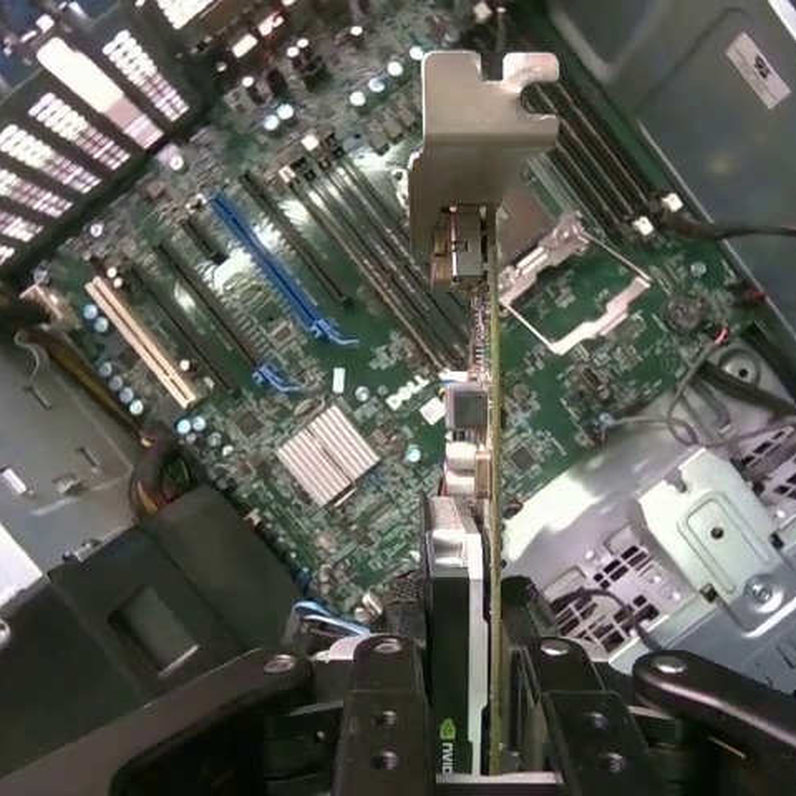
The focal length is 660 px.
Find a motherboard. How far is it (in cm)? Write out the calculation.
Pixel: (259, 314)
Edge pixels: (232, 86), (546, 483)
Apparent span = √((546 − 232)² + (483 − 86)²) = 506 px
Actual span ≈ 28.7 cm
Depth = focal length × actual span / apparent span = 660 × 28.7 / 506 = 37.4 cm
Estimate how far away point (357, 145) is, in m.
0.366
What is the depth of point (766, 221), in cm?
32.2
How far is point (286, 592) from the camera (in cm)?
33.4
